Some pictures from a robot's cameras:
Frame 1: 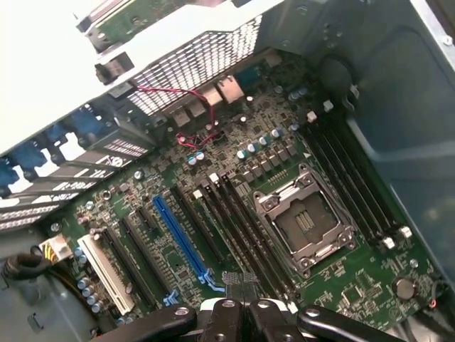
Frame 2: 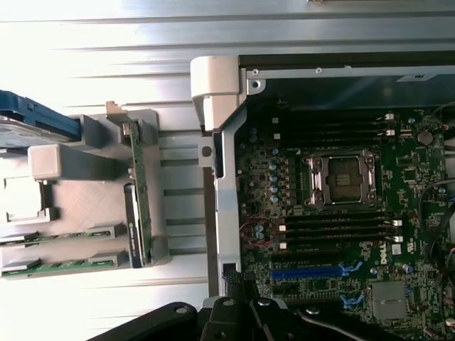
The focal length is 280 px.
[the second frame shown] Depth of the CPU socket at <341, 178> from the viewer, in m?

About 0.363 metres.

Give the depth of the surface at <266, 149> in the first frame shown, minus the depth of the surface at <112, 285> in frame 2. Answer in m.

-0.078 metres.

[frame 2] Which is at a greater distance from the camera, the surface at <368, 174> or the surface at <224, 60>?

The surface at <368, 174>.

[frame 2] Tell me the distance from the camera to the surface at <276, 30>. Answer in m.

About 0.392 metres.

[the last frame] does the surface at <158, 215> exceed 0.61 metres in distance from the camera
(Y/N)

N.

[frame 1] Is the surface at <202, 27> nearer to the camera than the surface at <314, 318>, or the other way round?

The surface at <314, 318>.

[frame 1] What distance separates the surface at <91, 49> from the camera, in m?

About 0.265 metres.

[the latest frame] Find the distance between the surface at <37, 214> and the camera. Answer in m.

About 0.352 metres.

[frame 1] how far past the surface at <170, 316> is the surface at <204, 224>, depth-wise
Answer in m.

About 0.204 metres.

